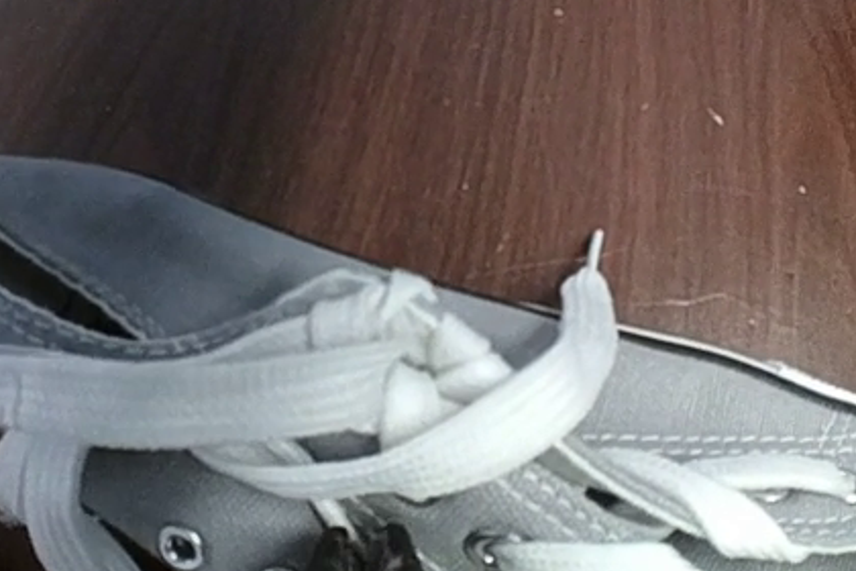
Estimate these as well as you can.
1. Move the grey canvas shoe at (x=204, y=384), not the camera: which way, horizontally, gets it centred in the image?
Right.
2. To avoid the grey canvas shoe at (x=204, y=384), does the gripper need to move down or up in the image?
Down.
